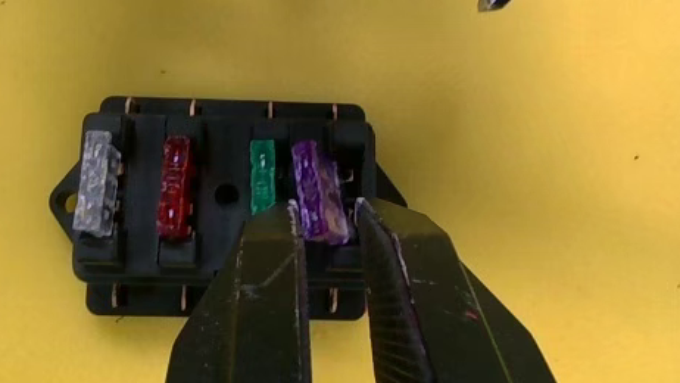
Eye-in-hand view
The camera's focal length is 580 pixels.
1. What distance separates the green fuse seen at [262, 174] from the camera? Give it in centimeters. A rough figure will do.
12cm
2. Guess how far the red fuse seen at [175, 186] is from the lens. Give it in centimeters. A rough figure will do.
12cm
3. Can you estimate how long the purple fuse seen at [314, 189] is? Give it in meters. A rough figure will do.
0.02m
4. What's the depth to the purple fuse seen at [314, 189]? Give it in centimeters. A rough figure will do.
12cm
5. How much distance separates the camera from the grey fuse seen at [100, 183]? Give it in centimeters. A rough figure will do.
12cm
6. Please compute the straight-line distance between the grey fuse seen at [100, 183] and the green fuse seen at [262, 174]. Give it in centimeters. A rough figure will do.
3cm
